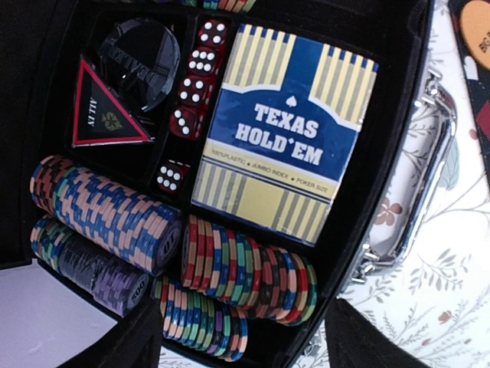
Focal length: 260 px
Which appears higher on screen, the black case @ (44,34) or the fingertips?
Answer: the black case @ (44,34)
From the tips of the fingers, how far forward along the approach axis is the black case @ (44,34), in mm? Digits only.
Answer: 81
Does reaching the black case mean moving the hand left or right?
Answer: left
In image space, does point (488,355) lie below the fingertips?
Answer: yes
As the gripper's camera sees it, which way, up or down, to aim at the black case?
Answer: up
